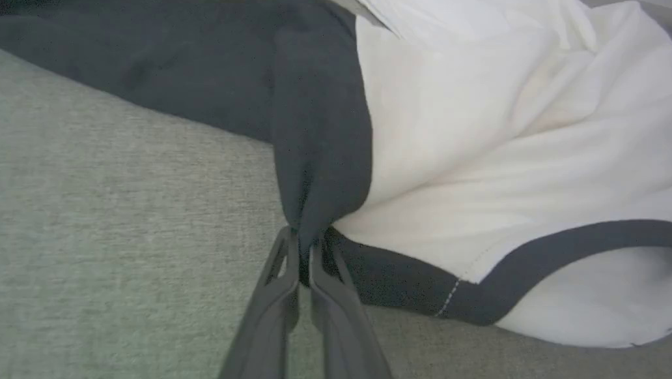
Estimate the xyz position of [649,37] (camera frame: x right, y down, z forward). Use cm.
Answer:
(18.9, -9.2, 19.6)

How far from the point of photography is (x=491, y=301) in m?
0.126

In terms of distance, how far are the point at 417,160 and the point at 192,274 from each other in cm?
9.8

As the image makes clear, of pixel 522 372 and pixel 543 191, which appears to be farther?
pixel 543 191

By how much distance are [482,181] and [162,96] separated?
15.4cm

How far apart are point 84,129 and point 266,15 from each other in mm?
111

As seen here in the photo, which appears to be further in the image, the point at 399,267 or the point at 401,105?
the point at 401,105

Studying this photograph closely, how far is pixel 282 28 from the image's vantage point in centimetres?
17.5

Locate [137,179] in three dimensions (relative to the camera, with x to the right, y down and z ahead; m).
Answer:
(-0.083, -0.004, 0.130)

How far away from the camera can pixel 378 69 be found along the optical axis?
0.502 ft

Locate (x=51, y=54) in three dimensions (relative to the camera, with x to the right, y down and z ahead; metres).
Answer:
(-0.140, -0.067, 0.147)

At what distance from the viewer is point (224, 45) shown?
168 mm

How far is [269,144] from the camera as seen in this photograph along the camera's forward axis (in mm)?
149

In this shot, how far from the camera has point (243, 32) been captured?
0.572 ft

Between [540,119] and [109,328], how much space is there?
210 mm

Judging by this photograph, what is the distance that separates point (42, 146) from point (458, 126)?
18.0cm

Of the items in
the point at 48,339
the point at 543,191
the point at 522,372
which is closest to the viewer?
the point at 48,339

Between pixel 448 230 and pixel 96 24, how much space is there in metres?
0.205

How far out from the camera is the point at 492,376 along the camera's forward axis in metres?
0.128

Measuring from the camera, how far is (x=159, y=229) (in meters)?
0.122

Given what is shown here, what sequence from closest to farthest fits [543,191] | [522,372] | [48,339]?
1. [48,339]
2. [522,372]
3. [543,191]

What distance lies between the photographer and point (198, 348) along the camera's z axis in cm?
10.9
